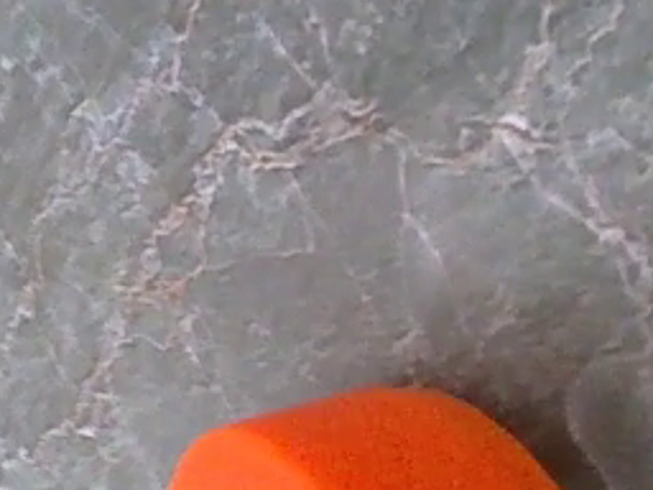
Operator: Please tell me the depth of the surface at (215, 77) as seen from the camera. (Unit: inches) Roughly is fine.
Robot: 4 inches, roughly.
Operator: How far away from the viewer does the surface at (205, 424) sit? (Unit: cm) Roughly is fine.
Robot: 12 centimeters.
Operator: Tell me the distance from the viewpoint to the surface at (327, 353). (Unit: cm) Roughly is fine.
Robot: Its depth is about 10 centimeters.
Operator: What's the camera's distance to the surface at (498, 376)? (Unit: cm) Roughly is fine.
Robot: The depth is 9 centimeters.
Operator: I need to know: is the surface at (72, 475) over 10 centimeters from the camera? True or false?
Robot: true
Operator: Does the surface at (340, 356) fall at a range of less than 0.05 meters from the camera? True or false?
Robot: false
